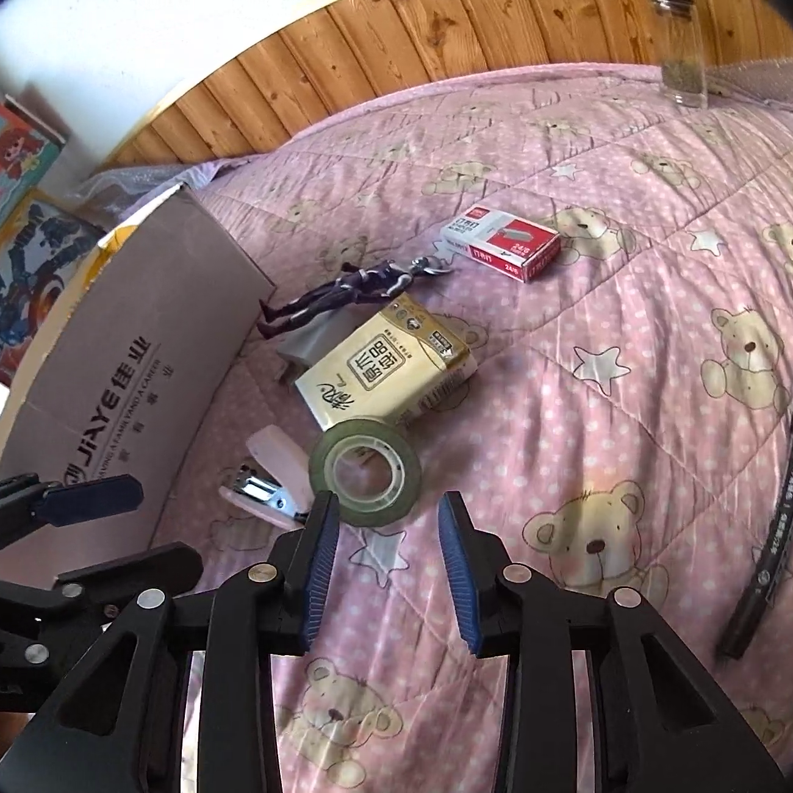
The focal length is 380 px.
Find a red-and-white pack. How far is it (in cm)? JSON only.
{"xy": [509, 243], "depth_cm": 18.8}
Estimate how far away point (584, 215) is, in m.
0.20
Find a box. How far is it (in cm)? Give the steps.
Position in the image: (401, 362)
Endpoints: (321, 427), (445, 327)
Span in pixels = sqrt((445 - 321)**2 + (427 - 327)**2) = 159 px
Physical span ~ 7.3 cm
Depth = focal length * physical span / span in pixels = 380 * 7.3 / 159 = 17.4 cm
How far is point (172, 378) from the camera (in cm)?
22.3
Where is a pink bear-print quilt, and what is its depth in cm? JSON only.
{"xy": [614, 436], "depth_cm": 13.5}
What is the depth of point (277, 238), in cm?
33.7
